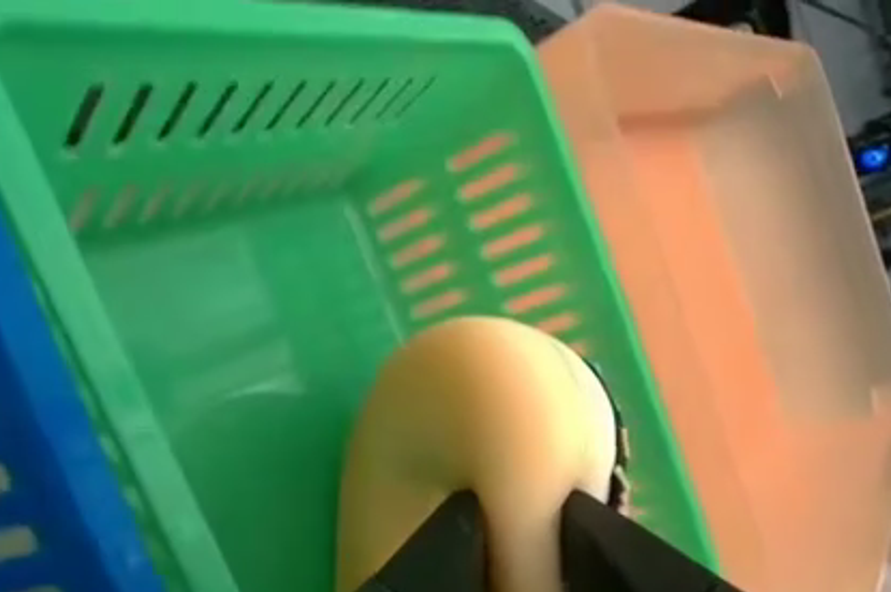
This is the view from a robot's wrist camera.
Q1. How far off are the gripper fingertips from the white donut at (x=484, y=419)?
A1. 1.7 centimeters

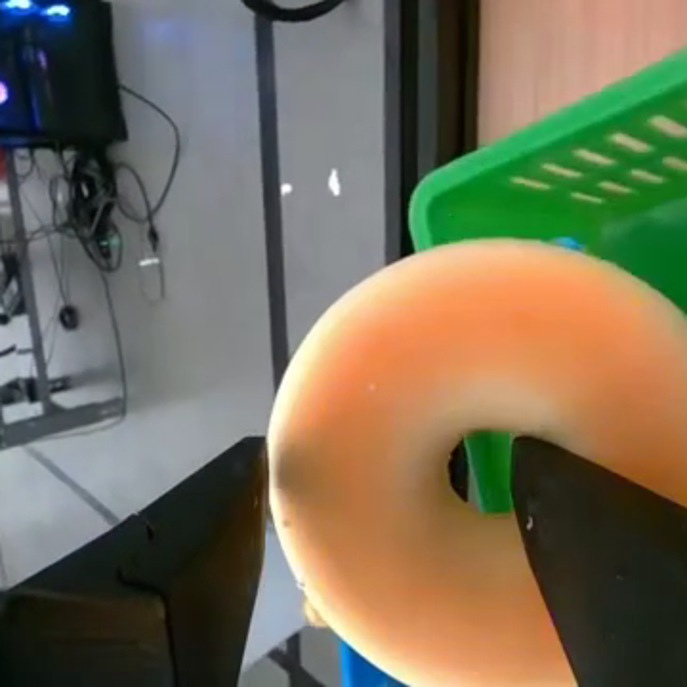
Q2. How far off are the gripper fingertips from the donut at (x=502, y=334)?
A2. 2.9 centimeters

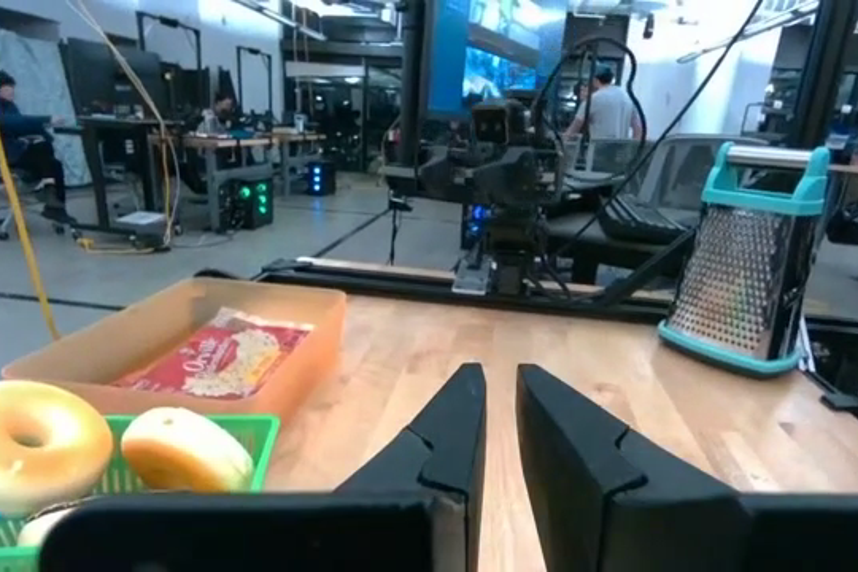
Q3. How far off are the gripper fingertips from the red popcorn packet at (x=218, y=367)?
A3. 39.9 centimeters

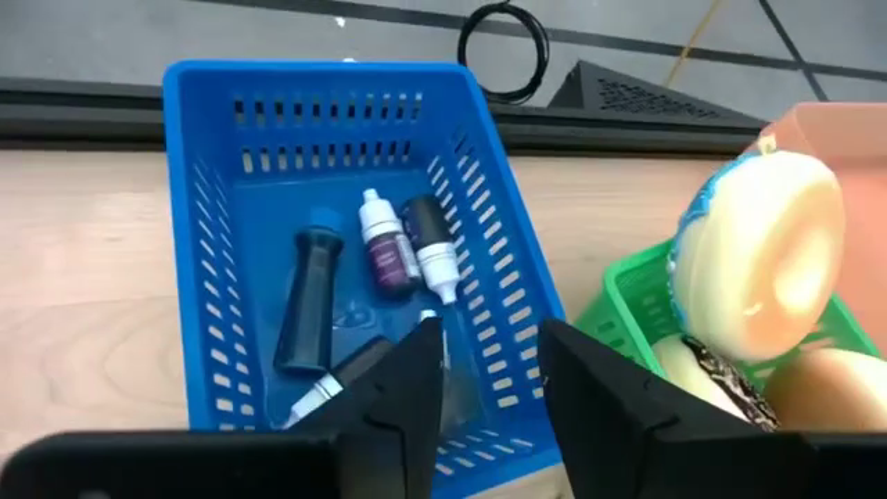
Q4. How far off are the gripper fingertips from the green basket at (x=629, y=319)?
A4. 7.2 centimeters

